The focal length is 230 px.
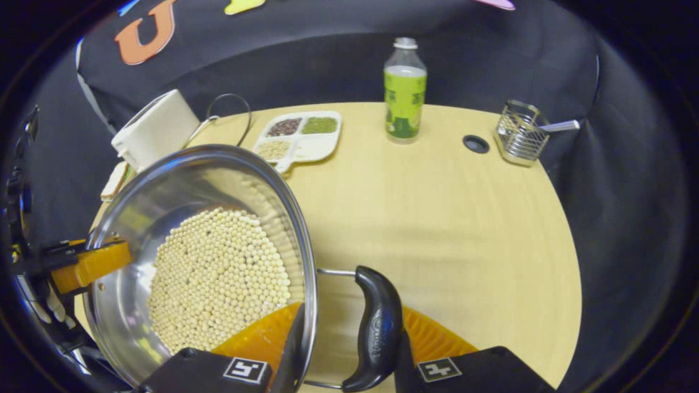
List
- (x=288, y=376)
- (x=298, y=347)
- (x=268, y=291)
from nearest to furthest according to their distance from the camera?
(x=288, y=376) → (x=298, y=347) → (x=268, y=291)

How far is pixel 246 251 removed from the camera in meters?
0.180

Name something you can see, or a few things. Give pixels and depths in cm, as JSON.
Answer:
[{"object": "pot", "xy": [168, 190], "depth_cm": 18.8}]

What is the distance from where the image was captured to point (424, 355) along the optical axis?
69mm

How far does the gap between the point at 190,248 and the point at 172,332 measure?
3.84 inches

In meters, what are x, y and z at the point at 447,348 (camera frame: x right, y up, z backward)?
(0.043, -0.069, -0.072)

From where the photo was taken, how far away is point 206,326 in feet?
0.450

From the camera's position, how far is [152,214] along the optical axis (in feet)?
0.614

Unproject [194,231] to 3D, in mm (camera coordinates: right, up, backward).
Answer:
(-154, -33, -196)

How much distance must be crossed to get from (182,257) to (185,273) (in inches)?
0.76

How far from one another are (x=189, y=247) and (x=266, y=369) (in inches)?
7.21

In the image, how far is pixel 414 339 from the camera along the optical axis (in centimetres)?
8.3

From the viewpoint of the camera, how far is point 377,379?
0.239 ft

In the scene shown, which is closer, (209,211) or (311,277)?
(311,277)

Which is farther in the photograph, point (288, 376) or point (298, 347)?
point (298, 347)

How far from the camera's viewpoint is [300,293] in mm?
150

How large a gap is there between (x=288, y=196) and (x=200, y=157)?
0.364 feet

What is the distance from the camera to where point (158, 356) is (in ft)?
0.358
